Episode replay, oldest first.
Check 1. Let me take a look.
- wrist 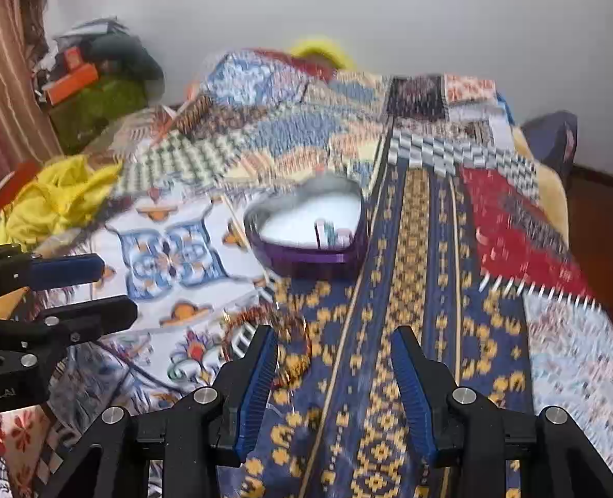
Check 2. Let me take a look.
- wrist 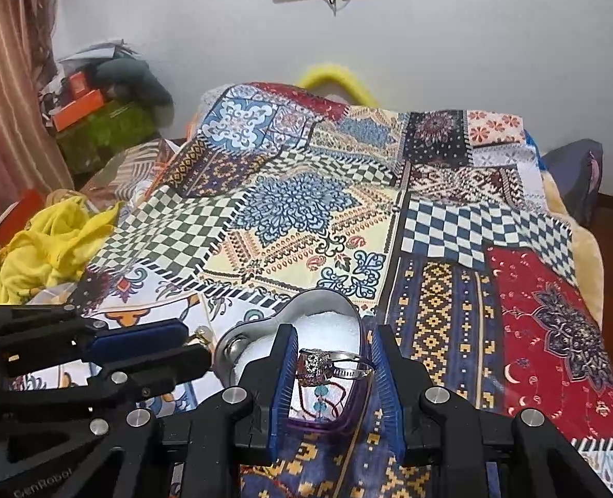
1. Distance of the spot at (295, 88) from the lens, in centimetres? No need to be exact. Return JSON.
{"result_cm": 71}
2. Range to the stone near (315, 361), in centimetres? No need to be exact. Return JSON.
{"result_cm": 14}
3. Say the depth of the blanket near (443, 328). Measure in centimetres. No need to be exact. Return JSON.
{"result_cm": 21}
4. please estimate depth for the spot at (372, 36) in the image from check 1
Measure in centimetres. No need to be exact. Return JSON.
{"result_cm": 114}
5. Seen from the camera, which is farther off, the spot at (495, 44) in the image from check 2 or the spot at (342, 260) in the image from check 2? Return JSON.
{"result": "spot at (495, 44) in the image from check 2"}
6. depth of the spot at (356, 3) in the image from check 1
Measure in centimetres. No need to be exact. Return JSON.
{"result_cm": 105}
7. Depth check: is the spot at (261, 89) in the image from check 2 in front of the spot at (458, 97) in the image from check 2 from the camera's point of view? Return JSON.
{"result": true}
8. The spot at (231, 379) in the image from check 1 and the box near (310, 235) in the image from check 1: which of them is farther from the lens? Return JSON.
{"result": "box near (310, 235) in the image from check 1"}
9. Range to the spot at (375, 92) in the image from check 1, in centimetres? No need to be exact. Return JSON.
{"result_cm": 70}
